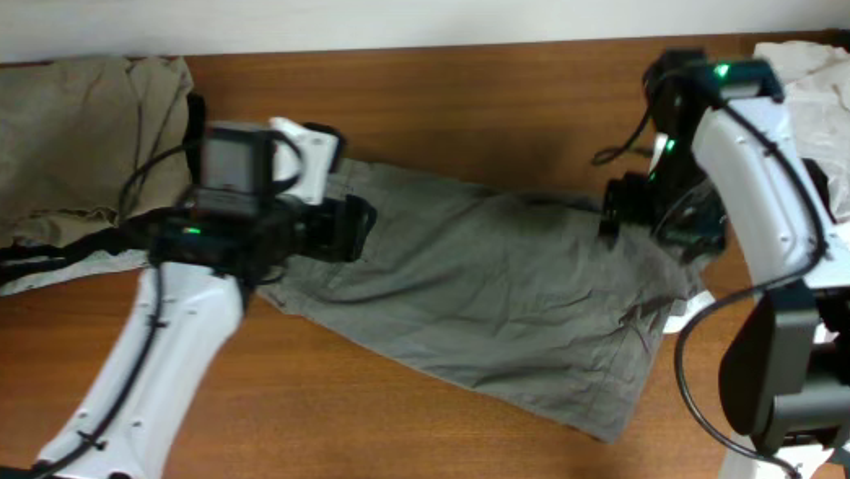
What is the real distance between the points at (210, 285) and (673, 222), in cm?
46.3
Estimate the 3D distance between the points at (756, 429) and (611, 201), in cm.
33.4
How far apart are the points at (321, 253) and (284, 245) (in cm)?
5.7
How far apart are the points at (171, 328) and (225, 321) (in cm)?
5.5
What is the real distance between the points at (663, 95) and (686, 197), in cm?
12.0
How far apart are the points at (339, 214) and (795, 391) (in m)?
0.42
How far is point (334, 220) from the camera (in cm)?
71.8
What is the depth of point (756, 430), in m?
0.53
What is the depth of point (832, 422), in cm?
52.7
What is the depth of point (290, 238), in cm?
68.7
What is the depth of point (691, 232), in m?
0.76
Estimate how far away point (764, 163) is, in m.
0.56
